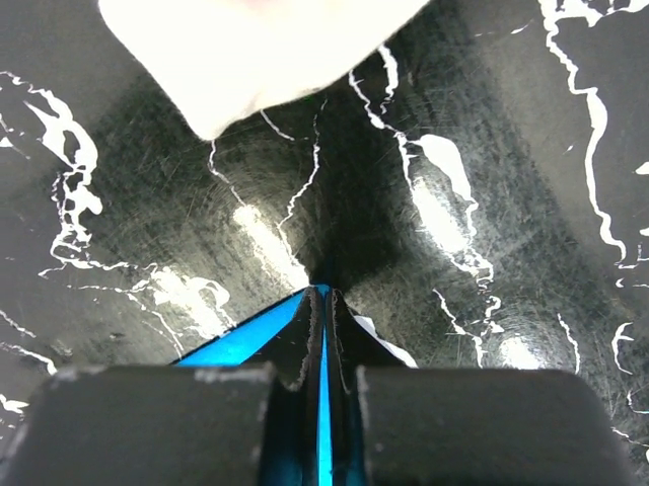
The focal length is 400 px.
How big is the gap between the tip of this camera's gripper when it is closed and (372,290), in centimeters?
1.9

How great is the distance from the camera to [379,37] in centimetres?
9.2

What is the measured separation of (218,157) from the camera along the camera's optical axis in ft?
0.427

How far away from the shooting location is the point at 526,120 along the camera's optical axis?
11.8cm

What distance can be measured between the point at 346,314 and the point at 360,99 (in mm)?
64

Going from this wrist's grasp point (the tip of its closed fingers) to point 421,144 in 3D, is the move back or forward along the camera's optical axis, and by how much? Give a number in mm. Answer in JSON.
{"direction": "back", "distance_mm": 25}

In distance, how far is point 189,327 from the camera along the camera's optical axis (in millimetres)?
165

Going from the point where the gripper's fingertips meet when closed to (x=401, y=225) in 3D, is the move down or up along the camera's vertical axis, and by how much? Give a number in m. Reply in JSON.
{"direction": "up", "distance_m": 0.027}

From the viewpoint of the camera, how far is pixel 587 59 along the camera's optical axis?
0.360ft

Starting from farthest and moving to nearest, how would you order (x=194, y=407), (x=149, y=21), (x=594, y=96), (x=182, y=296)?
(x=182, y=296)
(x=594, y=96)
(x=149, y=21)
(x=194, y=407)

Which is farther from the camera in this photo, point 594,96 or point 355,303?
point 355,303

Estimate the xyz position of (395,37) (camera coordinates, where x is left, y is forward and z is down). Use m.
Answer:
(-0.019, 0.111, -0.059)

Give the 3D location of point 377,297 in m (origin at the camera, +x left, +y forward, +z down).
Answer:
(-0.019, 0.151, 0.019)

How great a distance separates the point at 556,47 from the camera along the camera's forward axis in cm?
10.9

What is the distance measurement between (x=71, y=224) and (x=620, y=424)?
24.3 cm

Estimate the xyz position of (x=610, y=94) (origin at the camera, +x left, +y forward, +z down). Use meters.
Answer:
(-0.082, 0.113, -0.044)

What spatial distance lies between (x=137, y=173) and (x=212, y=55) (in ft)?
0.210

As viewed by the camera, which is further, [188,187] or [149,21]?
[188,187]

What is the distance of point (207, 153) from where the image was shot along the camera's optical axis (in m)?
0.130

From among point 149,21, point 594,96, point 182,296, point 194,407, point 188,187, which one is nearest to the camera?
point 194,407

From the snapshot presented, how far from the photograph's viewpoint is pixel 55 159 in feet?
0.440

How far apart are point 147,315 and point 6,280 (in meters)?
0.058

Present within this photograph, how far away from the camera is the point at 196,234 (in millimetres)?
144

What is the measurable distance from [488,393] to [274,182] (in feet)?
0.363

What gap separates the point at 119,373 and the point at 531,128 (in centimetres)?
12.6

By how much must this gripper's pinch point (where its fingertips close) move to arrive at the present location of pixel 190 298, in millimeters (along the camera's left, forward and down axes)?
(53, 9, 1)

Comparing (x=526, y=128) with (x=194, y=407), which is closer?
(x=194, y=407)
